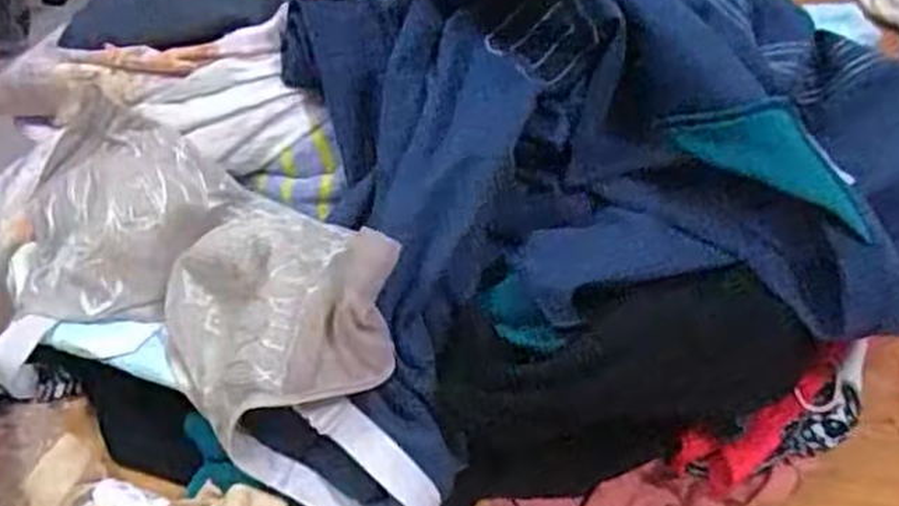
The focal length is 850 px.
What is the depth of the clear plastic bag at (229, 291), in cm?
61.3
